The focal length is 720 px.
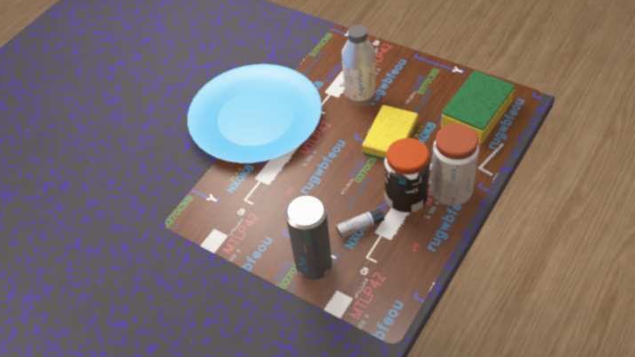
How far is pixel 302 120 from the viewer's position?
119.1cm

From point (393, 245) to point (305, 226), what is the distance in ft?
0.600

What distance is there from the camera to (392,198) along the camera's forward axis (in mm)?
1053

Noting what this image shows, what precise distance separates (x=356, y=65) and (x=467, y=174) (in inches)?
10.27

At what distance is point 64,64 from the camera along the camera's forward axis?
4.415 ft

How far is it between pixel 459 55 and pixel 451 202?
5.389 feet

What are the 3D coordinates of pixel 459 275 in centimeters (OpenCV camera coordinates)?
(40.0, 27.5, 204.2)

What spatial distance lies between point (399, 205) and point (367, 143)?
12.9 cm

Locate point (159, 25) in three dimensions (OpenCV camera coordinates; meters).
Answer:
(-0.309, -0.300, 1.395)

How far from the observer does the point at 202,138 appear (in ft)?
3.857

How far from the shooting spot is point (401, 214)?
1.071 m

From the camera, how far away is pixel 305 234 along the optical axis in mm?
919

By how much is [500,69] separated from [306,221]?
180.8 cm

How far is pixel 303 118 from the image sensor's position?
1.194 m

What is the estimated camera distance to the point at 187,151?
1183 mm

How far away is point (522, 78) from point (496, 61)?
0.117 m

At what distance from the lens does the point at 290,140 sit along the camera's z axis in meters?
1.163

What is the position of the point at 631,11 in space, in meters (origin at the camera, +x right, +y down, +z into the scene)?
(1.148, -0.610, 2.673)

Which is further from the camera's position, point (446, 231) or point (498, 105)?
point (498, 105)
